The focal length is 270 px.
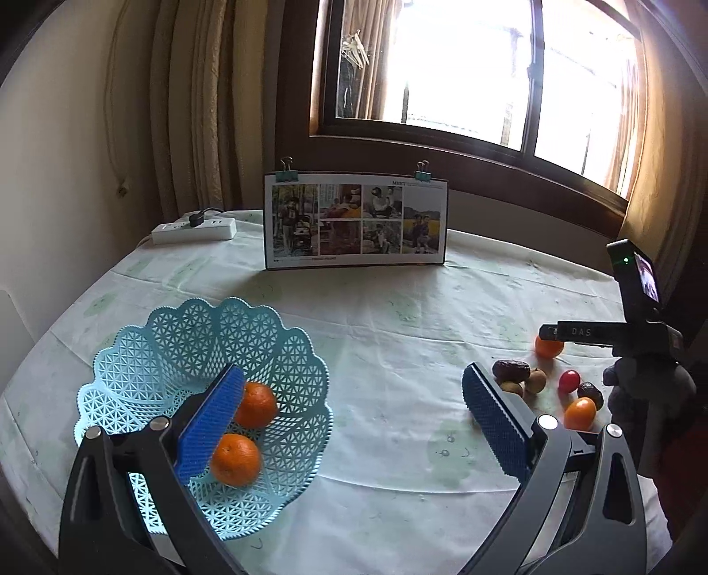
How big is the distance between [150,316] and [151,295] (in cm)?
14.6

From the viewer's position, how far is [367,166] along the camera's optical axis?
75.4 centimetres

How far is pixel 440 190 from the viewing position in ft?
1.349

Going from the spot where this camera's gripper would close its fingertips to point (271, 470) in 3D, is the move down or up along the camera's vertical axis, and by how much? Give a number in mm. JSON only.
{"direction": "down", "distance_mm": 93}

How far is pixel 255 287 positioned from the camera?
359 mm

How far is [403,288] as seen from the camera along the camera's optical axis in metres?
0.383

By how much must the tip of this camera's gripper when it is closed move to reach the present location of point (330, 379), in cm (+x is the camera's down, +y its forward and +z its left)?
(4.9, 11.7, 2.0)

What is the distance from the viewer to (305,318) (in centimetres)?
31.6

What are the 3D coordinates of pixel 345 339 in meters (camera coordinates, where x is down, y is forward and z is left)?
(0.053, 0.293, 0.006)

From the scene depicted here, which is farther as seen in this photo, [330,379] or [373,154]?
[373,154]

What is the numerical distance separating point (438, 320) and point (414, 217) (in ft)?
0.582

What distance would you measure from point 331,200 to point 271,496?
14.43 inches

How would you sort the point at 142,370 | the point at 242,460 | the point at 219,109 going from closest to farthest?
the point at 242,460 < the point at 142,370 < the point at 219,109

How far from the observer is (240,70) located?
51.5 cm

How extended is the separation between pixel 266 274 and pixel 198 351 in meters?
0.177

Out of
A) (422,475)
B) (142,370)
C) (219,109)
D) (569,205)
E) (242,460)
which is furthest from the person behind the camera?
(569,205)

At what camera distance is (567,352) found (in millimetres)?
282

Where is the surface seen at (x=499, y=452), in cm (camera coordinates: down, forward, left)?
(5.5, 7.0, -5.0)

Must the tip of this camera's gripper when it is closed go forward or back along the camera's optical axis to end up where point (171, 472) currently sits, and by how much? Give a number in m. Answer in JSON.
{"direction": "back", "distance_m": 0.086}

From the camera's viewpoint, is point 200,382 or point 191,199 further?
point 191,199

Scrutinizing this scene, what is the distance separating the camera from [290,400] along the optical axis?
0.204 m

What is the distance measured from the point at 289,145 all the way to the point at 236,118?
0.648ft

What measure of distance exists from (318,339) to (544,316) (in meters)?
0.339

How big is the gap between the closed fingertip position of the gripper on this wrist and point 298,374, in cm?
9.8

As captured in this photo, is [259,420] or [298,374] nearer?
[259,420]

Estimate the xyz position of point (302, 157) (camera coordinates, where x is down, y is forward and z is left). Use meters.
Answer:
(-0.413, 0.768, 0.152)

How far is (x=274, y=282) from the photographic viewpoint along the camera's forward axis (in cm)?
37.3
